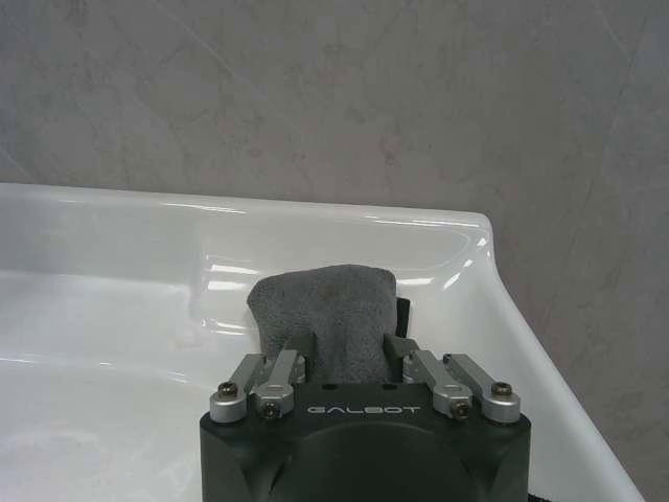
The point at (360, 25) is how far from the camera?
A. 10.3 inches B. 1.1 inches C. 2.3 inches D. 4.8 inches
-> A
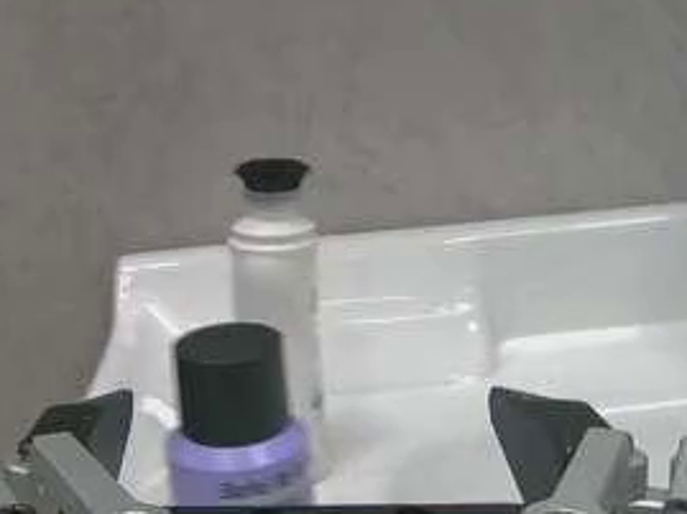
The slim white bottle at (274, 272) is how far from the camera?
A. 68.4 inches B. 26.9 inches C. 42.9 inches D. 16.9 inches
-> D
